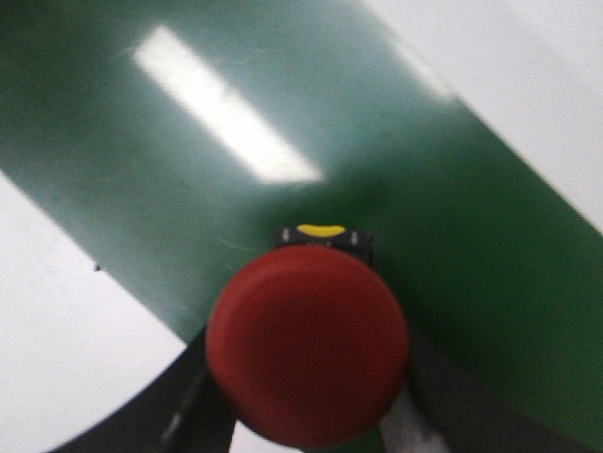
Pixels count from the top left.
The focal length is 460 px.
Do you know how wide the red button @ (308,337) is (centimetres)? 3.6 centimetres.
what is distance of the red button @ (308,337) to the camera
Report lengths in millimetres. 83 millimetres.
